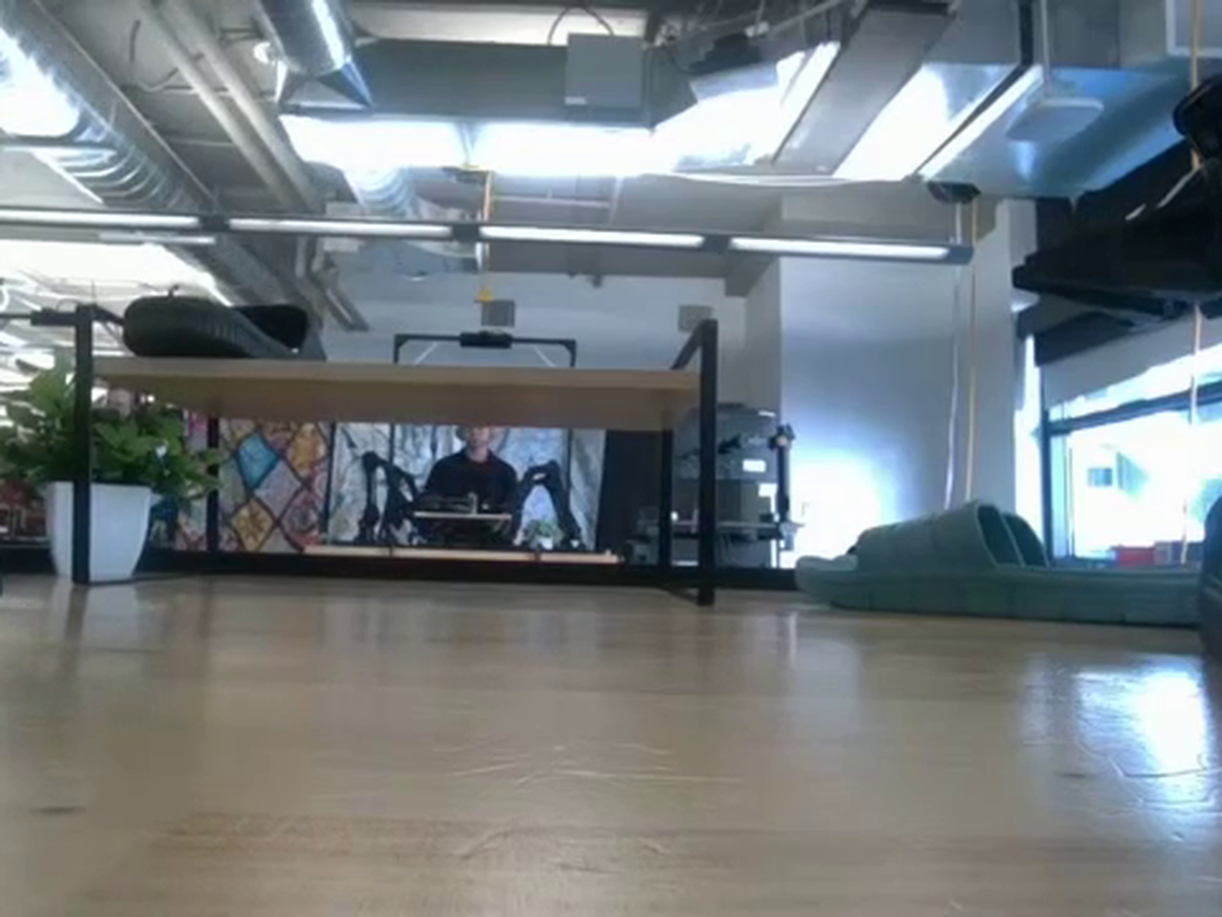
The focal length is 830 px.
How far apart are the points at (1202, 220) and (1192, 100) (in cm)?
8.4
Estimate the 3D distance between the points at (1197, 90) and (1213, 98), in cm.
0.9
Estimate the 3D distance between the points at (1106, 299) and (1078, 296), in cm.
1.4
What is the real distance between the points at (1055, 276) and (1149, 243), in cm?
3.9
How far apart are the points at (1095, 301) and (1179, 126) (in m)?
0.097
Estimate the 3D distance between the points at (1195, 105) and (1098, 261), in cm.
10.1
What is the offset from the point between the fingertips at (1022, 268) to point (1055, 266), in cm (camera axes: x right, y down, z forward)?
0.4, 0.3, -2.0
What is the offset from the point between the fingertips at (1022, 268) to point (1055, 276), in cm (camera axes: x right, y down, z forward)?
0.5, 0.8, -2.0
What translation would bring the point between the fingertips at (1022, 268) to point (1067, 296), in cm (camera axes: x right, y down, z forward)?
2.8, 1.3, 0.8
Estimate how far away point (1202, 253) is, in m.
0.371
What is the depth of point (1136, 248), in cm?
38.4
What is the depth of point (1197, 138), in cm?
41.7
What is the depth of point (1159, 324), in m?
0.452
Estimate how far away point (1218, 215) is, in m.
0.357
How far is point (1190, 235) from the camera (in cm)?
37.8
